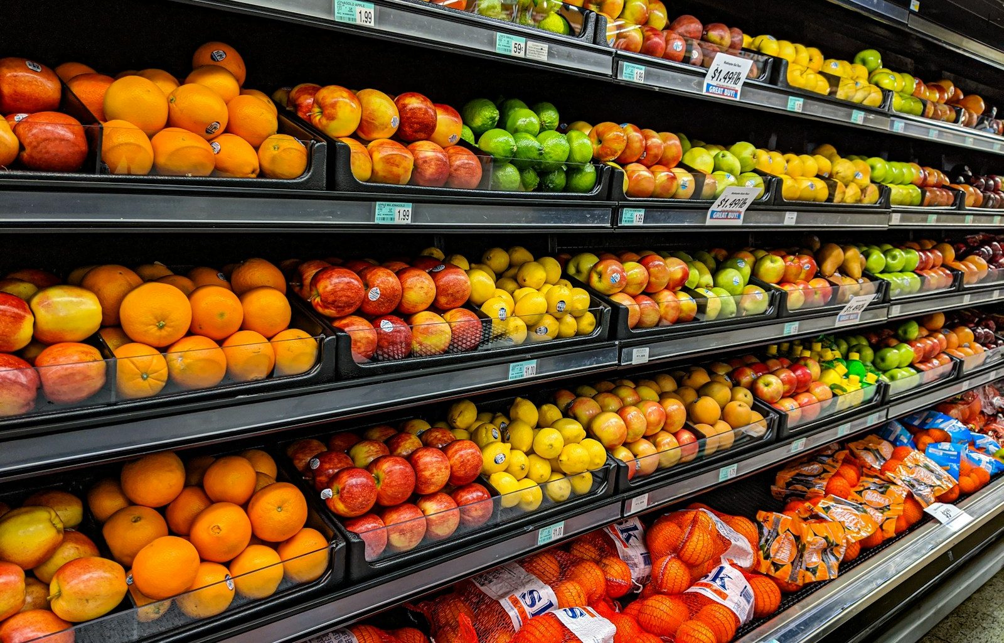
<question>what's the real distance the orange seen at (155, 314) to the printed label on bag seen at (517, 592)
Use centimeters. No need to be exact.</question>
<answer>69 centimeters</answer>
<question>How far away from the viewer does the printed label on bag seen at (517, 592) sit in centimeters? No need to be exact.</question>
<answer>125 centimeters</answer>
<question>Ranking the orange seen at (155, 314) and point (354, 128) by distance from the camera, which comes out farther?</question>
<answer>point (354, 128)</answer>
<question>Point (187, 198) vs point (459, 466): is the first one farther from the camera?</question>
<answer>no</answer>
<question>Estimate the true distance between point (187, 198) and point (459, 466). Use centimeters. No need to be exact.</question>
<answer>53 centimeters</answer>
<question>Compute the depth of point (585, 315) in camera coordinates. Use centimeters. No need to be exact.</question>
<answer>127 centimeters</answer>
